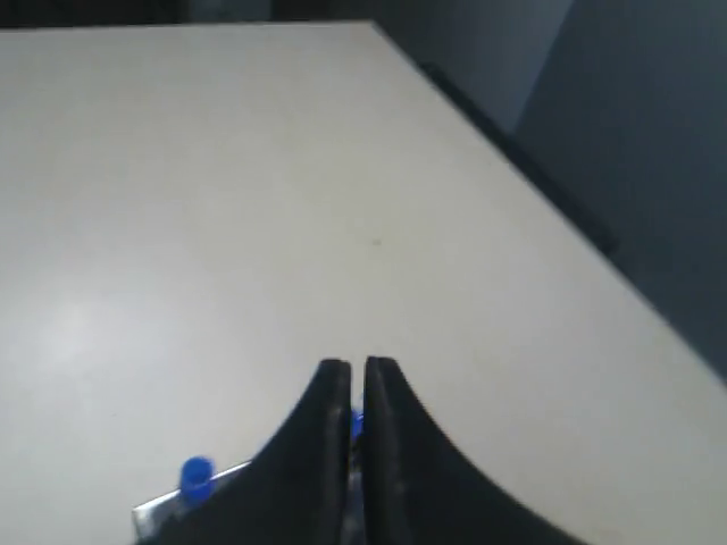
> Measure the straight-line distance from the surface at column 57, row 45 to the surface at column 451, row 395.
roughly 21.5 inches
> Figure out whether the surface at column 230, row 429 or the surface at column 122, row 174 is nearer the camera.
the surface at column 230, row 429
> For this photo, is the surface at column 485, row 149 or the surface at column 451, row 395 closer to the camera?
the surface at column 451, row 395
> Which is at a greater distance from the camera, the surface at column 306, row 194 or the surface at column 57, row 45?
the surface at column 57, row 45
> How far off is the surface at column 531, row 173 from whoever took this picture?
roughly 37.1 inches
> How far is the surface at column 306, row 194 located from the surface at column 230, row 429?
roughly 9.1 inches
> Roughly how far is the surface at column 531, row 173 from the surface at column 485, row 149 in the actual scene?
roughly 14.3 inches
